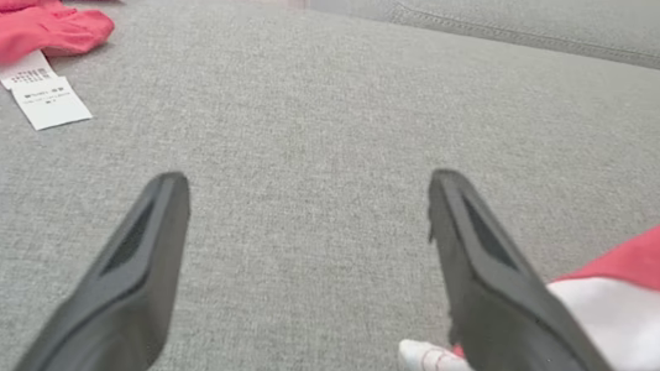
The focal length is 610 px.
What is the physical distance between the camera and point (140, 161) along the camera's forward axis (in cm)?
25.2

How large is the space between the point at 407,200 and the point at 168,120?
4.55 inches

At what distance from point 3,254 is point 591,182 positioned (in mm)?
263

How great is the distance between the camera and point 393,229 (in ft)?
0.816

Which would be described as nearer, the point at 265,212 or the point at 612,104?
the point at 265,212

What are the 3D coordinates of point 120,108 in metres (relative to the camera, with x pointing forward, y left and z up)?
(0.278, 0.098, 0.036)

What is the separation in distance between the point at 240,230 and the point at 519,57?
297 mm

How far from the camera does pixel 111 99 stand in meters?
0.284

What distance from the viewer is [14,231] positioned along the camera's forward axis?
210 mm

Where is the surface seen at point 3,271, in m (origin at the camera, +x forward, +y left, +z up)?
(0.198, 0.109, -0.029)

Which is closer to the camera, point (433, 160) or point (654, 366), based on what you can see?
point (654, 366)

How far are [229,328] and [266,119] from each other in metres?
0.123

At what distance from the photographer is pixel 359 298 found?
0.219 m

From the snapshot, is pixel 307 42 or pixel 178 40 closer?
pixel 178 40

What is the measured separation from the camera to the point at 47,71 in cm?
29.1

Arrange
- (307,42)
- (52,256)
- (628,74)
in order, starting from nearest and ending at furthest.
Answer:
(52,256) → (307,42) → (628,74)

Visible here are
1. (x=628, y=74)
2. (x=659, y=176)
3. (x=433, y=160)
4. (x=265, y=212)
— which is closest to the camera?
(x=265, y=212)

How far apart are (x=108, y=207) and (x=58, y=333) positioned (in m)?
0.165

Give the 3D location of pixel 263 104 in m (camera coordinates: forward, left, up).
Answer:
(0.306, 0.034, 0.042)

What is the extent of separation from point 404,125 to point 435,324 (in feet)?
0.414

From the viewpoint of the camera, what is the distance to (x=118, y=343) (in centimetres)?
7.4

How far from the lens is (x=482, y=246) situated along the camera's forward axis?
0.304 feet

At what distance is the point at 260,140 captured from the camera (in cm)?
27.9
